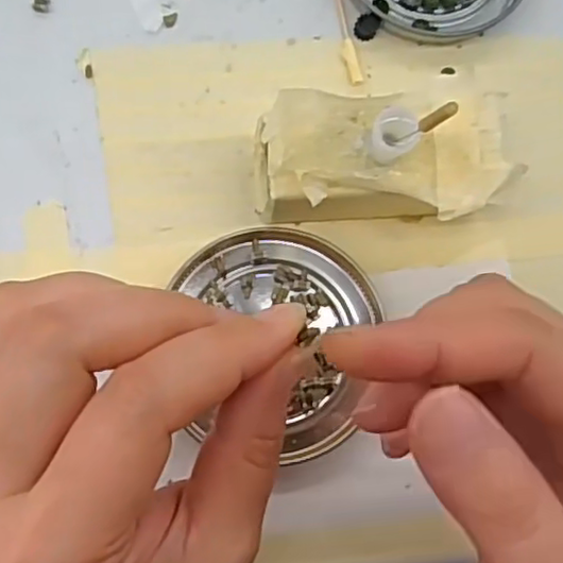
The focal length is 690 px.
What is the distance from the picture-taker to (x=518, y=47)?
27.2 centimetres

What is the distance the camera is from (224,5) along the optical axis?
0.266 m

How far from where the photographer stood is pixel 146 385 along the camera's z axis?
13.8 cm

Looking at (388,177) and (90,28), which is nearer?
(388,177)

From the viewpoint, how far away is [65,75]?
0.256m

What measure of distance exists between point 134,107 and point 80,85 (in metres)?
0.021

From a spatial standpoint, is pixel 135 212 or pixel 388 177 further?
pixel 135 212

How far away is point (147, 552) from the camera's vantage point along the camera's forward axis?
158 mm

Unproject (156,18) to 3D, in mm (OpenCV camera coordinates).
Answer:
(-47, -99, 263)

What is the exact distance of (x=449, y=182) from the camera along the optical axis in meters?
0.225

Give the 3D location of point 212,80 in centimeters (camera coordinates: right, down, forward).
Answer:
(-2.6, -7.6, 26.1)

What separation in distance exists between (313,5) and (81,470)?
20.2 centimetres

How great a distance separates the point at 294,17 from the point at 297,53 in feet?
0.048

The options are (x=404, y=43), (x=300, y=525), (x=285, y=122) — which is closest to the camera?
(x=285, y=122)

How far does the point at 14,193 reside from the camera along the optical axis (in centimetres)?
24.9

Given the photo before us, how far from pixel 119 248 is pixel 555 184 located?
16.5cm

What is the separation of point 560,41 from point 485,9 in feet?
0.106

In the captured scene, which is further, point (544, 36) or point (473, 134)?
point (544, 36)

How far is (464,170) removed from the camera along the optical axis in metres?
0.225

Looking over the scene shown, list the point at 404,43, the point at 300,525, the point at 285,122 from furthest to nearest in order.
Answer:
1. the point at 404,43
2. the point at 300,525
3. the point at 285,122

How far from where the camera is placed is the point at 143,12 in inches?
10.35

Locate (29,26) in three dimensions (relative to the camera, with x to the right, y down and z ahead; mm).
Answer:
(-94, -95, 258)

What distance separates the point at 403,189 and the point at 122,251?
0.330ft
